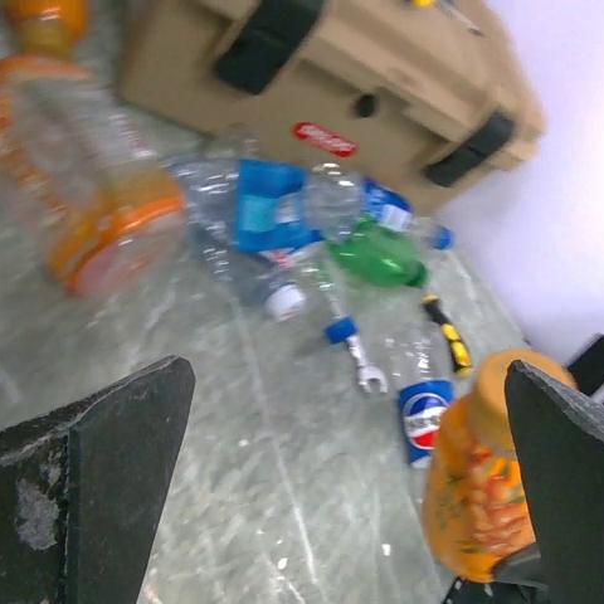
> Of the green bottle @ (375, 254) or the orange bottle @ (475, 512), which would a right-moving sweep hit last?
the orange bottle
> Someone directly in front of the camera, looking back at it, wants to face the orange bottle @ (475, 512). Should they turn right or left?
left
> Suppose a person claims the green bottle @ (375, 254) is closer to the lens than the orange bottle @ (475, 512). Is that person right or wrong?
wrong
